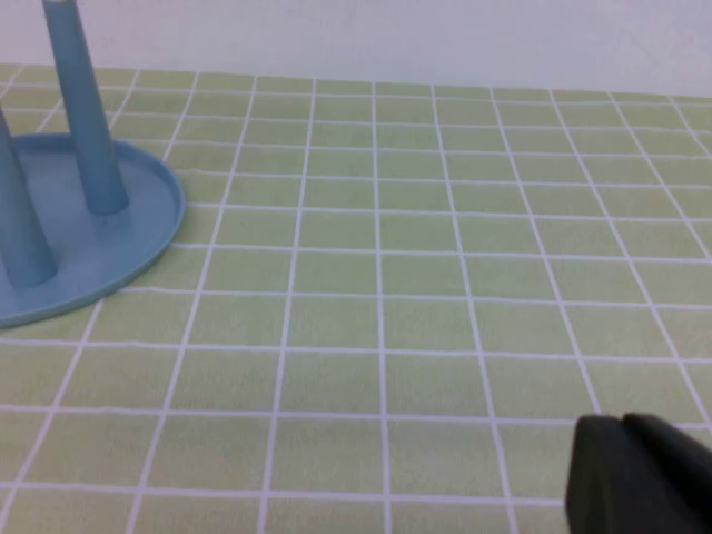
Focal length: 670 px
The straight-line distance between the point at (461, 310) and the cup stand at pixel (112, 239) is 19.7 centimetres.
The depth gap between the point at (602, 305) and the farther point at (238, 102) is 15.4 centimetres.
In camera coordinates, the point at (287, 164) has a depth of 45.3 centimetres.
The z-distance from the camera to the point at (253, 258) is 37.5 centimetres.
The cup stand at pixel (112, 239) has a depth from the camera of 38.0 centimetres.
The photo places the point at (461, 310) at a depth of 35.1 centimetres.
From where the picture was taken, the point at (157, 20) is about 53.2 centimetres away.
